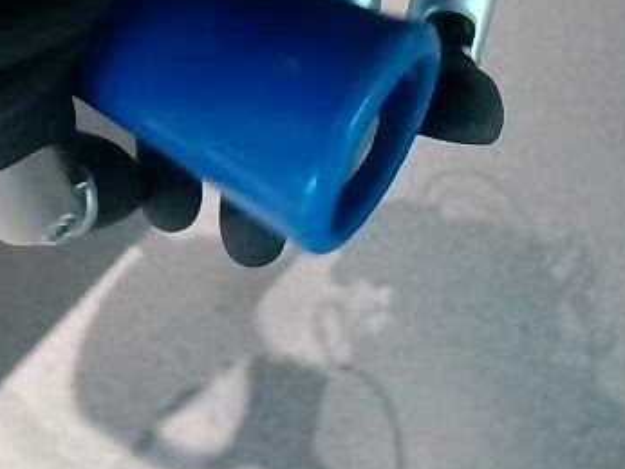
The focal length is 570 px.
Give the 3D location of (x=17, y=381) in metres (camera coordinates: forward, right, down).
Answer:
(0.456, -0.239, 0.119)

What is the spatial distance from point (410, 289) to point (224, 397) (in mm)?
172

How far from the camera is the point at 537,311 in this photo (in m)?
0.465

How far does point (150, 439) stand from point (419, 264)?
0.253 m

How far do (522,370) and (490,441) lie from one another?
0.190ft

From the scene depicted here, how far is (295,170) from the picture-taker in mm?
68

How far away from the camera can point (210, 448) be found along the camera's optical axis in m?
0.431

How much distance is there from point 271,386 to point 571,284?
251 millimetres

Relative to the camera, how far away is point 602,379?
17.39 inches

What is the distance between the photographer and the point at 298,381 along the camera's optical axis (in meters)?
0.449

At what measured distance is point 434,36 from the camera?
0.270 feet

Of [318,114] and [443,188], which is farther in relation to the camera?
[443,188]

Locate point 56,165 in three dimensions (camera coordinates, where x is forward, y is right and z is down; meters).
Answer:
(0.081, -0.038, -0.010)

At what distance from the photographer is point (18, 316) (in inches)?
18.78

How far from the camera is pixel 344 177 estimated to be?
72mm

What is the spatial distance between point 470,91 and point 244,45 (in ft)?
0.201

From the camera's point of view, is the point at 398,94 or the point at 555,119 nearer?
the point at 398,94

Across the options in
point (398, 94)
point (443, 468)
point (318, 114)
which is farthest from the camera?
point (443, 468)

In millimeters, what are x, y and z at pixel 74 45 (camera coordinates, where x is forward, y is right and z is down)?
(60, -26, -21)

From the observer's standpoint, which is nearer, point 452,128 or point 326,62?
point 326,62

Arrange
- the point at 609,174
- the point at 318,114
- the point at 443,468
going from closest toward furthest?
the point at 318,114 < the point at 443,468 < the point at 609,174

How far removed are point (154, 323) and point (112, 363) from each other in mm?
44

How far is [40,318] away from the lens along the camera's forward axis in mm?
476
